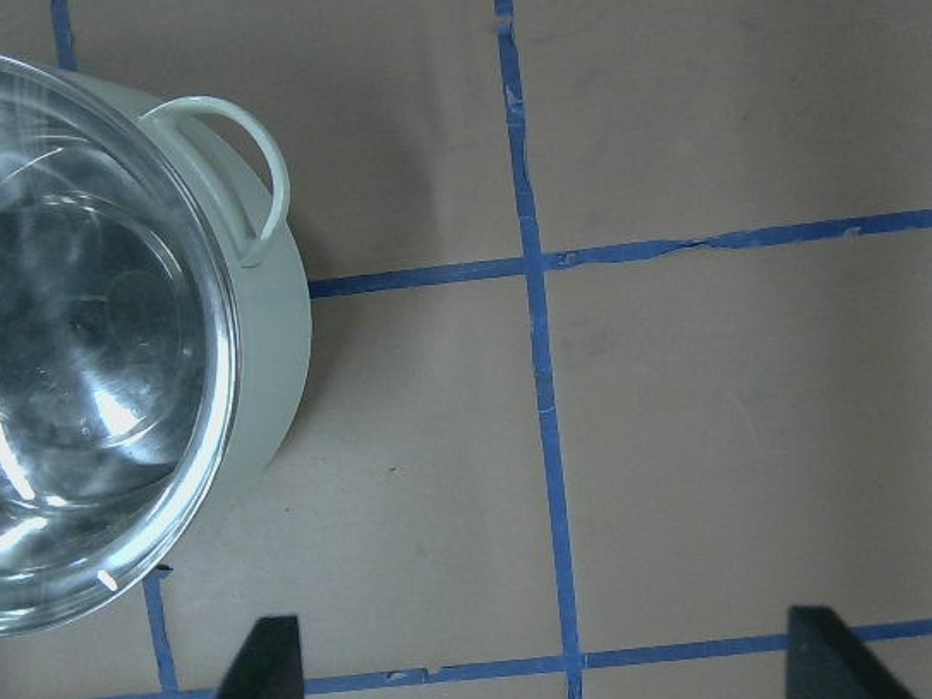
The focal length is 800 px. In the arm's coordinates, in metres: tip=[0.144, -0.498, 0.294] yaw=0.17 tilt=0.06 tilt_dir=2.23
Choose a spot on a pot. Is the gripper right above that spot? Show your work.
Pot: pixel (119, 309)
Going straight down, the gripper lands at: (515, 409)
Gap right in the image ≈ -0.207 m
Gap up in the image ≈ 0.062 m
Image right, in the arm's axes = (cos(yaw), sin(yaw)) = (cos(0.17), sin(0.17)) = (0.986, 0.169)
Image up, in the arm's axes = (-sin(yaw), cos(yaw)) = (-0.169, 0.986)
Move = gap right × image right + gap up × image up = -0.207 × (0.986, 0.169) + 0.062 × (-0.169, 0.986) = (-0.215, 0.026) m
New position = tip + move = (0.144, -0.498) + (-0.215, 0.026) = (-0.071, -0.472) m
Length of the move = √((-0.215)² + 0.026²) = 0.217 m
Lined up (within 0.02 m)? 0.217 ≥ 0.02, so no
